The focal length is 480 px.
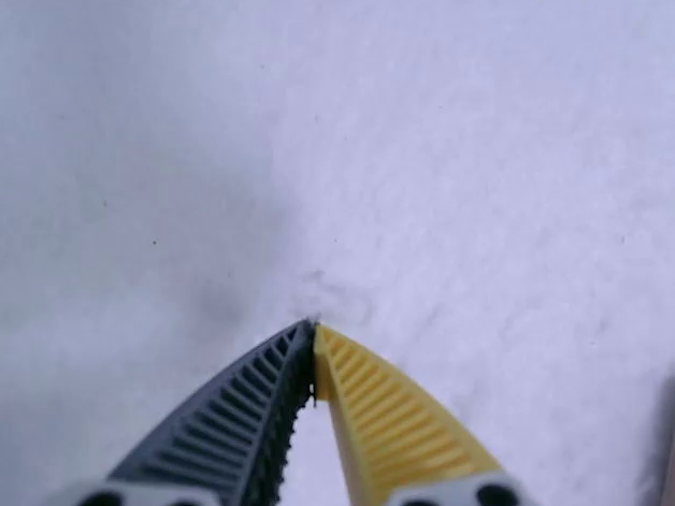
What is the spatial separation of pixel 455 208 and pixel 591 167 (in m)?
0.046

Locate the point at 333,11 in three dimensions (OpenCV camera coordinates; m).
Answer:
(-0.001, -0.075, 0.152)

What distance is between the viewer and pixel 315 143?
0.497ft

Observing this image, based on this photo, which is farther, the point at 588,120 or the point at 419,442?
the point at 588,120

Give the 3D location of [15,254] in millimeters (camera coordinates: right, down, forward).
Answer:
(-98, 0, 148)

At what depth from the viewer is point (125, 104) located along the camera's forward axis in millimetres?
149

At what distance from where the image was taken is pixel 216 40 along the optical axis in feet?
0.493

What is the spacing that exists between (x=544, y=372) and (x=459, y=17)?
0.115 metres

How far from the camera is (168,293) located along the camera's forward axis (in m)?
0.150

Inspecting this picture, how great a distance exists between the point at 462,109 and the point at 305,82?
50 millimetres

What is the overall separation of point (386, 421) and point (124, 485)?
4.7cm

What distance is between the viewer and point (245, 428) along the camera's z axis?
92 millimetres

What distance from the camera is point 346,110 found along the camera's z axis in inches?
5.98

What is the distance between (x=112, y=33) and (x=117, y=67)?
0.41 inches

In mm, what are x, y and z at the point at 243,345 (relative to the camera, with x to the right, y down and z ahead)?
(-29, 29, 151)

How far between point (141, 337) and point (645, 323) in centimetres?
15.9

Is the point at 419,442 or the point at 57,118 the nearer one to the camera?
the point at 419,442

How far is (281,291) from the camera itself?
151mm

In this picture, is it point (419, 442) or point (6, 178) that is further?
point (6, 178)

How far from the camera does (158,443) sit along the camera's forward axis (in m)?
0.085

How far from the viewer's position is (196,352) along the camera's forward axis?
0.493ft
